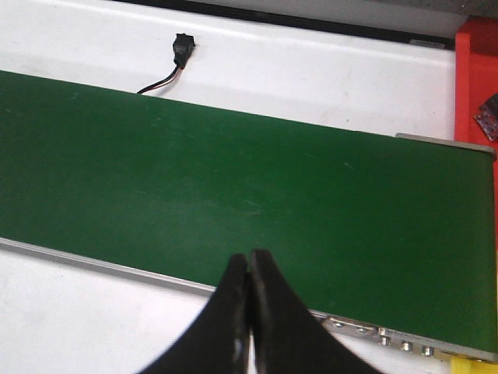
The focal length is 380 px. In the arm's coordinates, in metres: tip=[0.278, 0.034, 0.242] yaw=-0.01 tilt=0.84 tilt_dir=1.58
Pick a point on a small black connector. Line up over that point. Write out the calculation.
Small black connector: at (184, 44)
Going straight down, the gripper lands at: (263, 337)
Error right in the image ≈ -0.080 m
Error up in the image ≈ 0.314 m
Image right, in the arm's axes = (cos(yaw), sin(yaw)) = (cos(-0.01), sin(-0.01)) = (1.000, -0.010)
Image up, in the arm's axes = (-sin(yaw), cos(yaw)) = (0.010, 1.000)
Move = error right · image right + error up · image up = -0.080 · (1.000, -0.010) + 0.314 · (0.010, 1.000) = (-0.077, 0.315) m
New position = tip + move = (0.278, 0.034) + (-0.077, 0.315) = (0.201, 0.349) m
Distance to move = √((-0.077)² + 0.315²) = 0.324 m
Lined up before moving (within 0.02 m)? 0.324 ≥ 0.02, so no
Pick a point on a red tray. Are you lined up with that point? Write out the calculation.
Red tray: at (478, 35)
Going straight down, the gripper lands at: (263, 337)
Error right in the image ≈ 0.236 m
Error up in the image ≈ 0.293 m
Image right, in the arm's axes = (cos(yaw), sin(yaw)) = (cos(-0.01), sin(-0.01)) = (1.000, -0.010)
Image up, in the arm's axes = (-sin(yaw), cos(yaw)) = (0.010, 1.000)
Move = error right · image right + error up · image up = 0.236 · (1.000, -0.010) + 0.293 · (0.010, 1.000) = (0.239, 0.291) m
New position = tip + move = (0.278, 0.034) + (0.239, 0.291) = (0.517, 0.325) m
Distance to move = √(0.239² + 0.291²) = 0.377 m
Lined up (within 0.02 m)? 0.377 ≥ 0.02, so no
